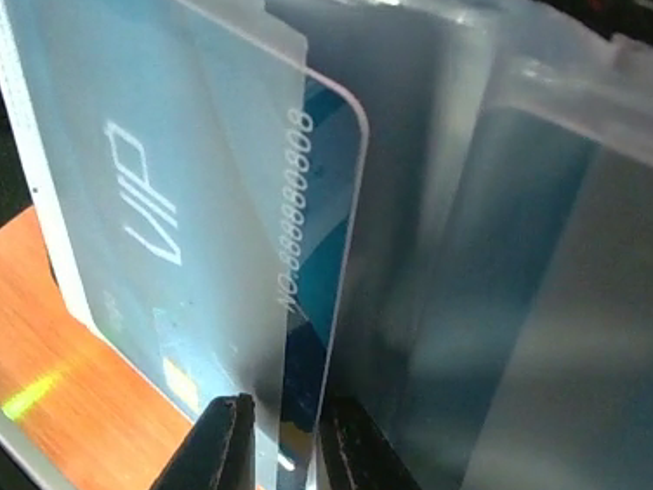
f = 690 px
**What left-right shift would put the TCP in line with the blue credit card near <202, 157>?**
Left 0.9 cm.

